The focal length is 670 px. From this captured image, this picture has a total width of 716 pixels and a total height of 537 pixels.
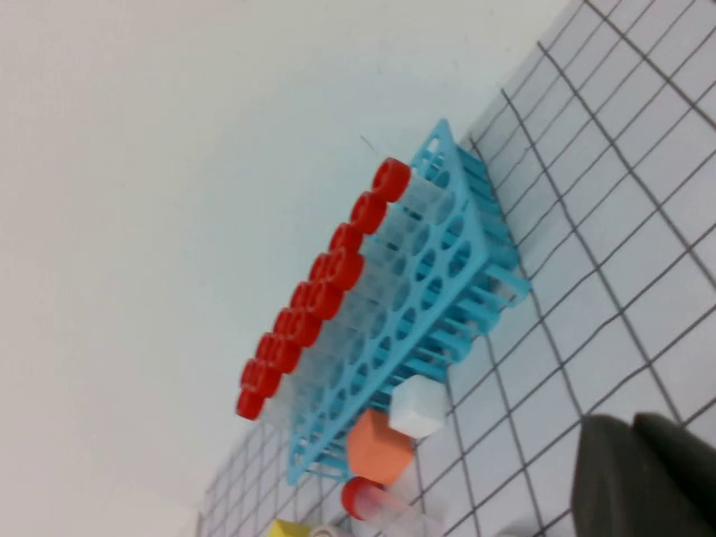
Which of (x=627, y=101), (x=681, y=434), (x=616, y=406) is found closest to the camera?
(x=681, y=434)

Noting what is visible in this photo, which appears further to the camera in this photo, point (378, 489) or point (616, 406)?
point (378, 489)

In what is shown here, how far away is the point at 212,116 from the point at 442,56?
20.1 centimetres

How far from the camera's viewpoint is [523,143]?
500 mm

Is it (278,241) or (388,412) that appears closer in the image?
(388,412)

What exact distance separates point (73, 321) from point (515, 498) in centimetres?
53.1

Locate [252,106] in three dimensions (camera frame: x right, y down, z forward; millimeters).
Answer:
(-83, -147, 581)

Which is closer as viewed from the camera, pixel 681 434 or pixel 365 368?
pixel 681 434

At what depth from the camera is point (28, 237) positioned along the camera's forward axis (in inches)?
25.77

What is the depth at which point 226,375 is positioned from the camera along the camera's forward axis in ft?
2.586

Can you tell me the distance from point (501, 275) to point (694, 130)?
129 millimetres

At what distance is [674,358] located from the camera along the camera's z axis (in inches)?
12.19

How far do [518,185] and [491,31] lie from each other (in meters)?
0.146

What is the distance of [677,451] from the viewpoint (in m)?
0.097

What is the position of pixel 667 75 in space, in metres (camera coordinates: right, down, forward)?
(0.184, -0.117, 0.394)

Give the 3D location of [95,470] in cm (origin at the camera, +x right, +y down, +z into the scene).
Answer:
(-32.8, 24.9, 88.0)

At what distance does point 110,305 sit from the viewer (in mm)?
712

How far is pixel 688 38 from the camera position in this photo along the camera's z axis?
39.0 centimetres

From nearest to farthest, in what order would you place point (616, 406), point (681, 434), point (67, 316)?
point (681, 434)
point (616, 406)
point (67, 316)

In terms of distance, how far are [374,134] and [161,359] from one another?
360mm

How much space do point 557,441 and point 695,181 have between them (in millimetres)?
149

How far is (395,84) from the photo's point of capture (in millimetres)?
571

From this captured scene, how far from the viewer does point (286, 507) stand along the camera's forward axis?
2.093ft
